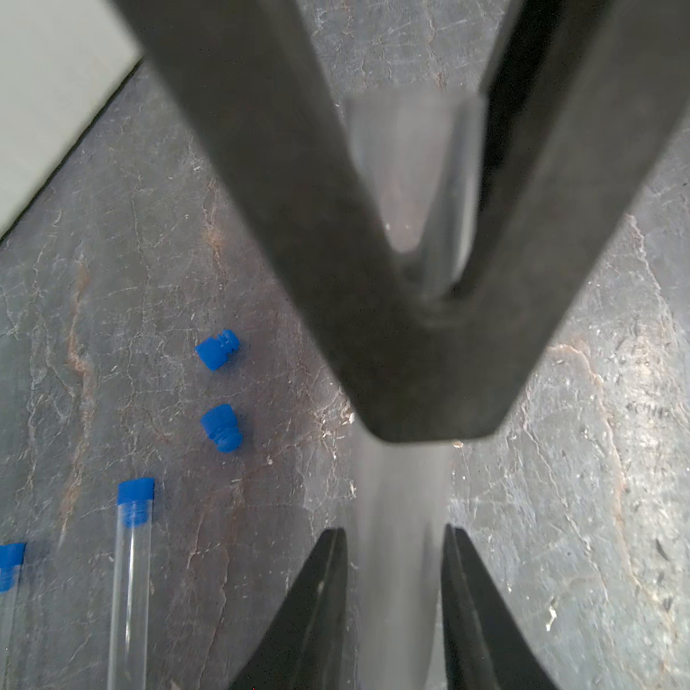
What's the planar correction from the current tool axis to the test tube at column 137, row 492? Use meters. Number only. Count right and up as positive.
-0.131, -0.070
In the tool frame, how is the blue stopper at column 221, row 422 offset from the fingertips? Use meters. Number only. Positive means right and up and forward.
-0.090, -0.043, 0.100
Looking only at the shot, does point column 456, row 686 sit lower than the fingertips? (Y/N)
Y.
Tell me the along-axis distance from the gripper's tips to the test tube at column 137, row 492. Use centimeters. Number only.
8.1
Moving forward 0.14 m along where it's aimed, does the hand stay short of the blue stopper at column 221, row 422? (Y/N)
N.
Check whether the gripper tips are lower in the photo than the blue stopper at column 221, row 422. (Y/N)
Y.
